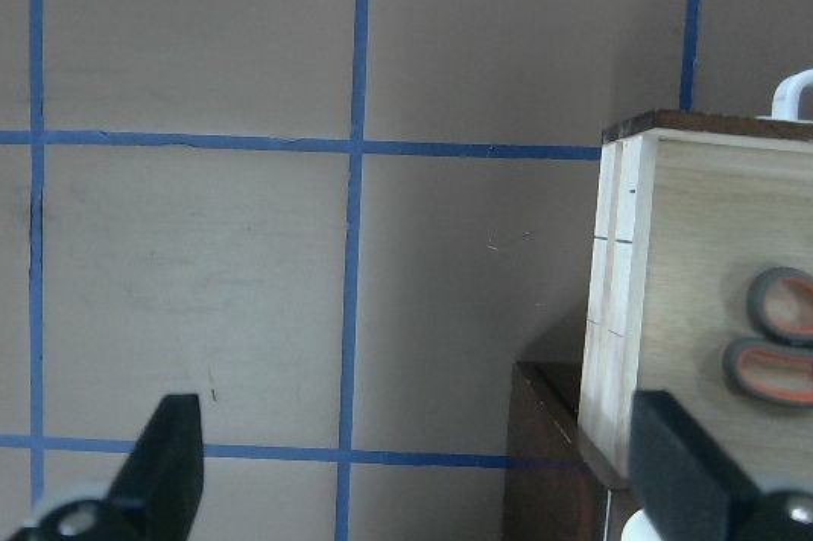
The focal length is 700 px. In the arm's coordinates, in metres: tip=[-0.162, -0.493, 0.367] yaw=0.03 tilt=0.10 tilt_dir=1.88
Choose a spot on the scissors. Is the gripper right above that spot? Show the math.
Scissors: at (789, 368)
Spot straight below the gripper: (387, 278)
Gap right in the picture ≈ 0.222 m
Gap up in the picture ≈ -0.038 m
Picture right, in the arm's axes = (cos(yaw), sin(yaw)) = (cos(0.03), sin(0.03)) = (1.000, 0.030)
Picture up, in the arm's axes = (-sin(yaw), cos(yaw)) = (-0.030, 1.000)
Move = gap right * picture right + gap up * picture up = 0.222 * (1.000, 0.030) + (-0.038) * (-0.030, 1.000) = (0.223, -0.031) m
Target = tip + move = (-0.162, -0.493) + (0.223, -0.031) = (0.061, -0.524) m
Distance to move = sqrt(0.223^2 + (-0.031)^2) = 0.225 m
Lined up (within 0.02 m)? 0.225 >= 0.02, so no
